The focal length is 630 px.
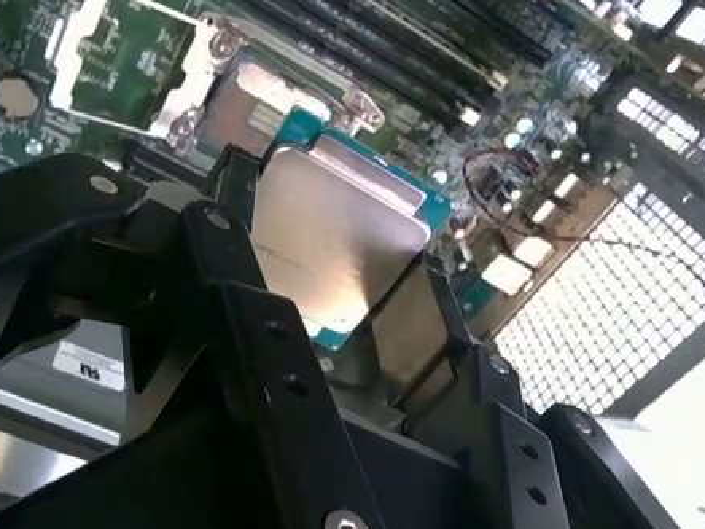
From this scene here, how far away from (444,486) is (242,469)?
0.030m

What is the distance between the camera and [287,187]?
0.137m

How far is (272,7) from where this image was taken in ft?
0.944

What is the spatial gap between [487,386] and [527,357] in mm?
226

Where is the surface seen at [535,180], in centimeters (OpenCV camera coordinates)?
(9.7, -4.5, 34.2)

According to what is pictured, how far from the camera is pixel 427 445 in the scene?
0.361 ft

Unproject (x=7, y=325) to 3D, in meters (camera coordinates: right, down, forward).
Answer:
(-0.051, 0.009, 0.090)

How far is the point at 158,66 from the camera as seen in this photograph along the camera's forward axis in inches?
11.83

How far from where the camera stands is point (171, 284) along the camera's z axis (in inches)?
3.92

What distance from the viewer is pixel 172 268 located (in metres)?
0.101

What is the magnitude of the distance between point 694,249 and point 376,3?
0.174m

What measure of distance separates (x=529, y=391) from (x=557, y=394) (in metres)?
0.020

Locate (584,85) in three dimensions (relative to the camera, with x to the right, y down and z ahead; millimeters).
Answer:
(116, -90, 322)

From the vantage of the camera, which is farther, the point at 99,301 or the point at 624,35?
the point at 624,35

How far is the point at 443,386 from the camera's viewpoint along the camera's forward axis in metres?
0.122

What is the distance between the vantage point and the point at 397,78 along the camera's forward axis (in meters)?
0.310

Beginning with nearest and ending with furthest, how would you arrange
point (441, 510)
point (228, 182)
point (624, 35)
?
1. point (441, 510)
2. point (228, 182)
3. point (624, 35)

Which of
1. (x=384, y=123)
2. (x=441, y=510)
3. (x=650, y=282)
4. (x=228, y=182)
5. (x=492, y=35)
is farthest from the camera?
(x=384, y=123)

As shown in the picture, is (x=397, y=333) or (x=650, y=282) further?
(x=650, y=282)

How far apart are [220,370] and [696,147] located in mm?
246

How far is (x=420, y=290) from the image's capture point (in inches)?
5.72

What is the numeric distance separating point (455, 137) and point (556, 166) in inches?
2.20

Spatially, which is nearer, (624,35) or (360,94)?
(624,35)
